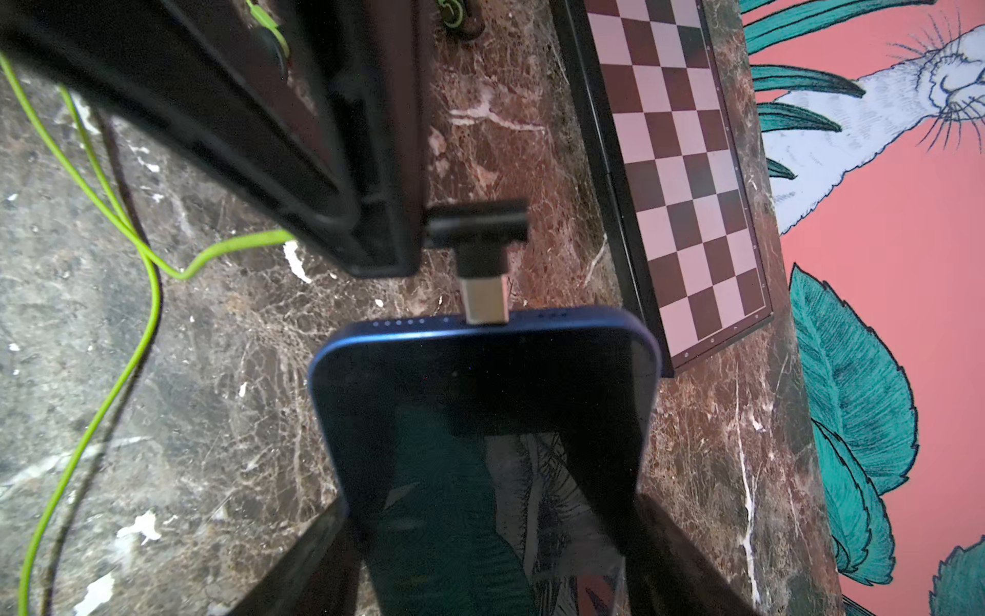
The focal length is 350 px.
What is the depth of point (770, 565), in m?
0.322
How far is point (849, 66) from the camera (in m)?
0.334
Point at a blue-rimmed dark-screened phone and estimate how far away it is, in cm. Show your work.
Pixel: (484, 426)
Endpoints: (332, 461), (639, 461)
Apparent size = 639 - 332 = 307 px
Physical size ≈ 6.8 cm
Depth = focal length · physical size / apparent size = 350 · 6.8 / 307 = 7.8 cm
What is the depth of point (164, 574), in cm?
14.0
